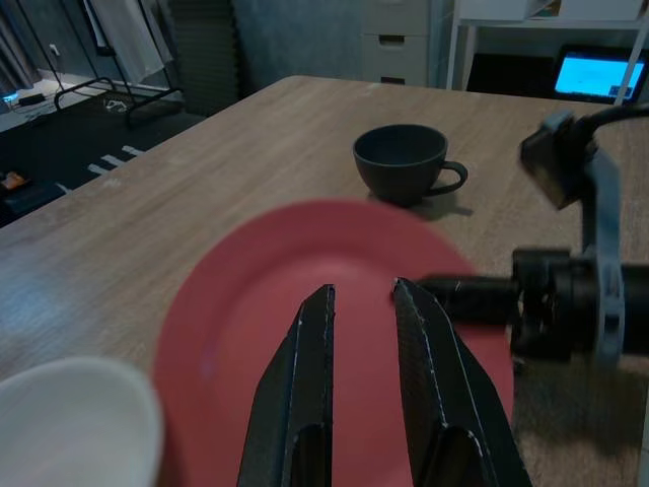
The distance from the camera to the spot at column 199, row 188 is 22 inches.
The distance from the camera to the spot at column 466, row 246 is 15 inches.
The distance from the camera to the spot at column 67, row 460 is 10 inches.
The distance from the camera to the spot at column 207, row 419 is 10 inches.
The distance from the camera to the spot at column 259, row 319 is 12 inches.
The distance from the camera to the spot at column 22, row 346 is 14 inches.
